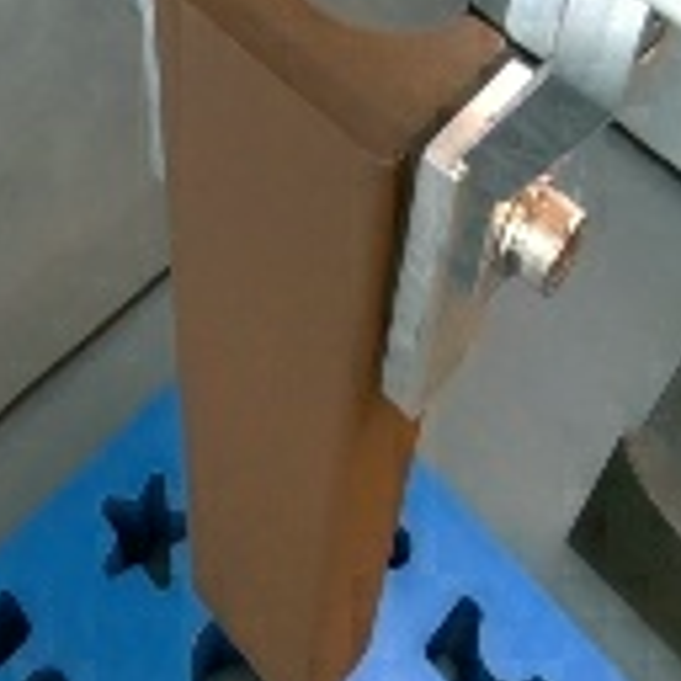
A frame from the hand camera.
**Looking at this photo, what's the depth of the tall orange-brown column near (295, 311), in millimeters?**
The tall orange-brown column near (295, 311) is at a depth of 141 millimeters.

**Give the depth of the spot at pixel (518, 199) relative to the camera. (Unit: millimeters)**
In camera coordinates, the spot at pixel (518, 199) has a depth of 116 millimeters.

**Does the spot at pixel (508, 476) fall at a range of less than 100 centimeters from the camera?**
yes

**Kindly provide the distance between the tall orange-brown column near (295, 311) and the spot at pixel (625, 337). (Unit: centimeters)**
The tall orange-brown column near (295, 311) and the spot at pixel (625, 337) are 42.2 centimeters apart.

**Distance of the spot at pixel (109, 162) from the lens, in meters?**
From where the picture was taken, the spot at pixel (109, 162) is about 0.470 meters away.

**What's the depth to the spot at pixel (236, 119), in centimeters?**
In camera coordinates, the spot at pixel (236, 119) has a depth of 13.1 centimeters.

